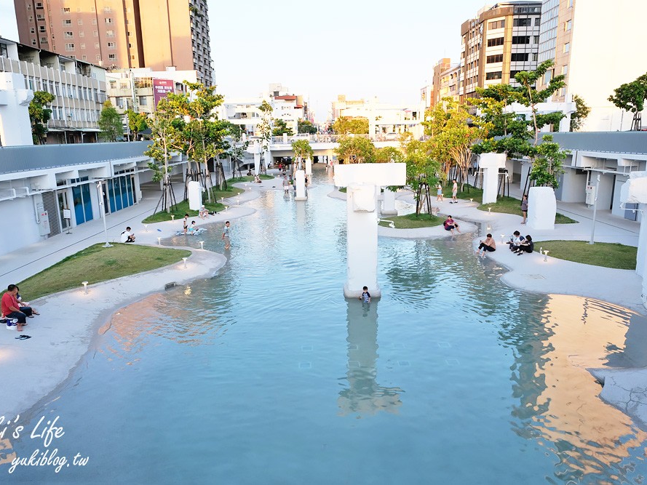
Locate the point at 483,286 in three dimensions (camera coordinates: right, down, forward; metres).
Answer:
(7.18, 1.96, 21.68)

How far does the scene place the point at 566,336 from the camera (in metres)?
16.4

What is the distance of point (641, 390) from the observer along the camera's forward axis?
41.6 feet

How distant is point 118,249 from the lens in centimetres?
2746

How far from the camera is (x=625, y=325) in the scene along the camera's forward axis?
17.0 m

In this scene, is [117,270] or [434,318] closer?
[434,318]

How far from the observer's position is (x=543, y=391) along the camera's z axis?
1317cm

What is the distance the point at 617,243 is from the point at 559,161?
9.34m

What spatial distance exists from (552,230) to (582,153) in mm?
9874

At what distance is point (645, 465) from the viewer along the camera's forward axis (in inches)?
401

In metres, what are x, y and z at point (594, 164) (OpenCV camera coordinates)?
(20.54, -5.91, 36.67)

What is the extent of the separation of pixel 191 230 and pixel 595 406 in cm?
2691

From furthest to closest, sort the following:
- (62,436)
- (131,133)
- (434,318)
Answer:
(131,133)
(434,318)
(62,436)

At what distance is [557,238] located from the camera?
28.8m

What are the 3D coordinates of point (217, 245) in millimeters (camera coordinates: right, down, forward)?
(-6681, 184, 30395)

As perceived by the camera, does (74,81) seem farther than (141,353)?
Yes

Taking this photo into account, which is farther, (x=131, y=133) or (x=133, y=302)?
(x=131, y=133)

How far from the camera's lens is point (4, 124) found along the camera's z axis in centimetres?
2964

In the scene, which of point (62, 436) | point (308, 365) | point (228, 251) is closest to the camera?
point (62, 436)

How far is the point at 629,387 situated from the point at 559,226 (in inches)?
841

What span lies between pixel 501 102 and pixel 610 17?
22.6 meters

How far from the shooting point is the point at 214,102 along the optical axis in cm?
4616

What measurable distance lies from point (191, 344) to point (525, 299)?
13.3 meters
